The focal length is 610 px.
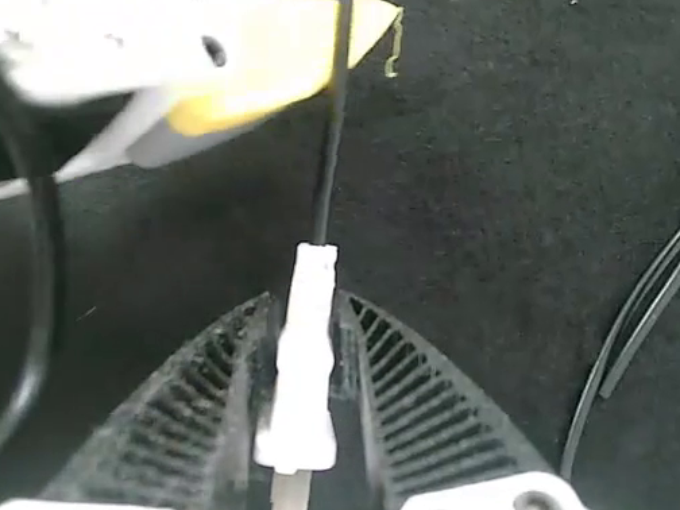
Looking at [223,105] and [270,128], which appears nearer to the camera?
[223,105]

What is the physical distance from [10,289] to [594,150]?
190mm

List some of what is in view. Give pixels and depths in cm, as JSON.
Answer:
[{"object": "plug", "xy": [300, 391], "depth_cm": 11.7}]

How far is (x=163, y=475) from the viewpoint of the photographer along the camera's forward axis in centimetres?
8.4

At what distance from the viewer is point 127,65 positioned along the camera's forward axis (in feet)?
0.278

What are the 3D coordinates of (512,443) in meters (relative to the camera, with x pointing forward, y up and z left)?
(0.089, -0.027, -0.025)

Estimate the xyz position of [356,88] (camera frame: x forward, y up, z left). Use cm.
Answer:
(19.8, 5.4, -0.6)

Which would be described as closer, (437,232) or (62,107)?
(62,107)

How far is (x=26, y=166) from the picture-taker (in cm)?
8.9

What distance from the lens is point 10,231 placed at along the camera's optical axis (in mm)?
184

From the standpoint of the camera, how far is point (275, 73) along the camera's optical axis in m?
0.106

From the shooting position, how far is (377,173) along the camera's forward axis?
0.197 m

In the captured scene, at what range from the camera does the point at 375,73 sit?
199 mm

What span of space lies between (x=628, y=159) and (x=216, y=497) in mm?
179

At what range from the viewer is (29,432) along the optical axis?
0.181m

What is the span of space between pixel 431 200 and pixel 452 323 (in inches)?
1.58

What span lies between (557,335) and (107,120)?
157mm
